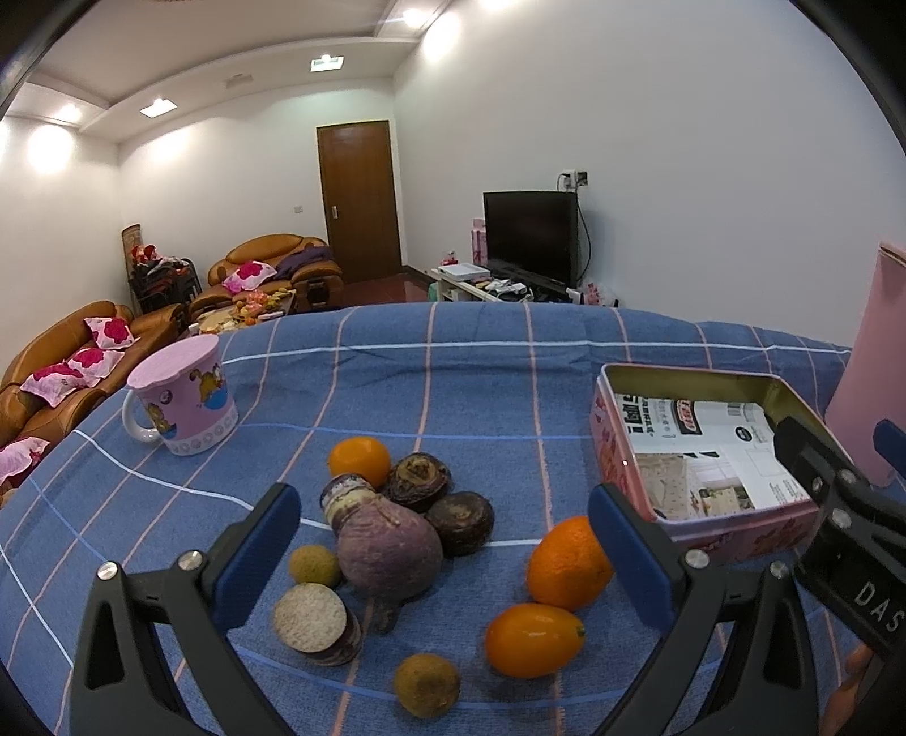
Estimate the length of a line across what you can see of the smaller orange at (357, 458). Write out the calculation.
Real size: about 3.9 cm
Edge pixels: (331, 450), (390, 468)
Size in pixels = sqrt((390 - 331)^2 + (468 - 450)^2) = 62 px
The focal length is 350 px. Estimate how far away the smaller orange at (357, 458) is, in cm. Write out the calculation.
Distance = focal length * real size / size in pixels = 350 * 3.9 / 62 = 22.0 cm
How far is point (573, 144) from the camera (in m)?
1.27
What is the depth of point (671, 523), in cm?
11.7
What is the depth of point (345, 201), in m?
3.61
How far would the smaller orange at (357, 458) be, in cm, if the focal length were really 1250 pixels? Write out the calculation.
Distance = focal length * real size / size in pixels = 1250 * 3.9 / 62 = 78.6 cm
